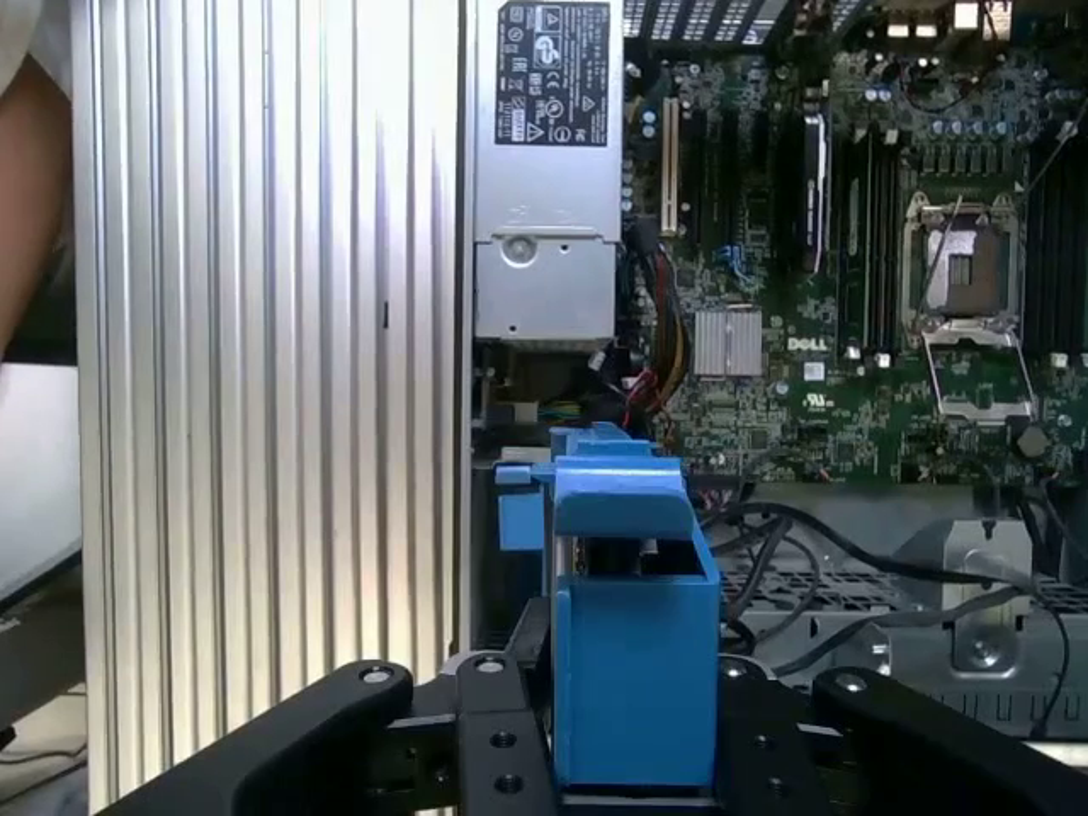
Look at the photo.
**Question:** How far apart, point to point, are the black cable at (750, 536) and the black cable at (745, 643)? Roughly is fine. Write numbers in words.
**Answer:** Ninety-nine millimetres.

